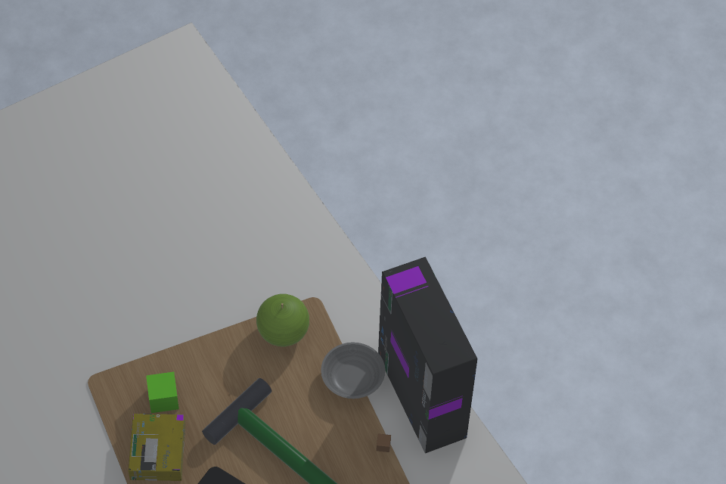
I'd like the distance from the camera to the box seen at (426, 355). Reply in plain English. 2.5 m or so.
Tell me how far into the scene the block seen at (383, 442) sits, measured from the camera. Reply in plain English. 2.6 m.
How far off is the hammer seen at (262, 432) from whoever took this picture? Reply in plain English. About 2.6 m.
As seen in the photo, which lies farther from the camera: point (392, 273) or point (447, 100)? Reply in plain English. The more distant is point (447, 100).
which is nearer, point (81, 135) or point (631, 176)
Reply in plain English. That would be point (81, 135).
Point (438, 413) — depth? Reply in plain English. Roughly 2.5 m from the viewpoint.
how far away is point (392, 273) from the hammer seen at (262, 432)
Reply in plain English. Estimated: 0.3 m.
